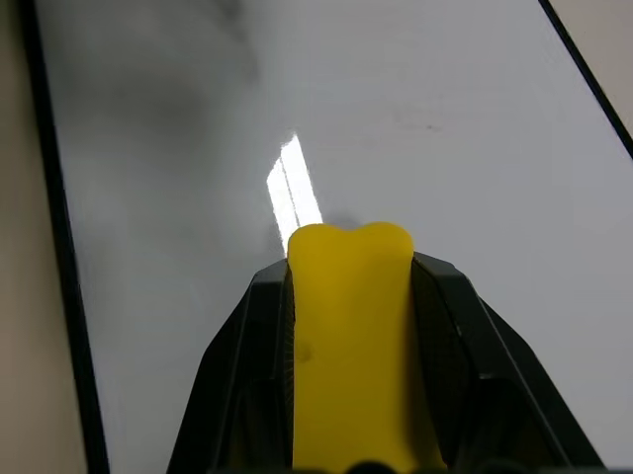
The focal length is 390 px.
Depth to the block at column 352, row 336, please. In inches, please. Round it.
3 inches.
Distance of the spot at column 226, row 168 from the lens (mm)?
129 millimeters.
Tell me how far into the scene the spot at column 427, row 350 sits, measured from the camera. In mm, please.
78 millimeters.
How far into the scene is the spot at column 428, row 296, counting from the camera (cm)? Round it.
8 centimeters.
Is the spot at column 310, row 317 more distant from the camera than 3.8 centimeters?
Yes.
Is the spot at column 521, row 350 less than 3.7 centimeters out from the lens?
No.
